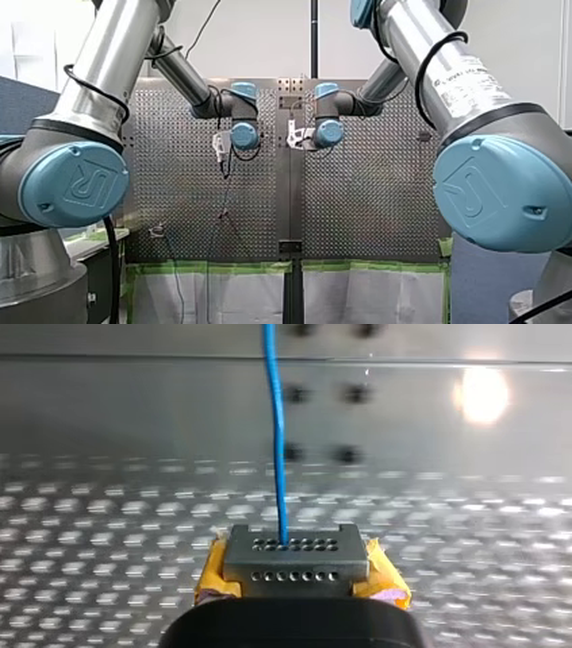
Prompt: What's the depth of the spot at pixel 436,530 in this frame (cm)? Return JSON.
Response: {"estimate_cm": 22.1}

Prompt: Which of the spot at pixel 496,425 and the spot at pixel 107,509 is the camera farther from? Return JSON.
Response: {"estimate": "spot at pixel 107,509"}

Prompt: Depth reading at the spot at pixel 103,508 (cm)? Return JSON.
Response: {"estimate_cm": 23.2}

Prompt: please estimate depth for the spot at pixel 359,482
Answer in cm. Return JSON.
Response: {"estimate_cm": 21.6}

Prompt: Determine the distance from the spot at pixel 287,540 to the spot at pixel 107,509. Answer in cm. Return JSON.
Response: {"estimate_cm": 15.1}

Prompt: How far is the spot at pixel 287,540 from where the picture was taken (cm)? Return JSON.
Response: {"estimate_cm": 12.1}

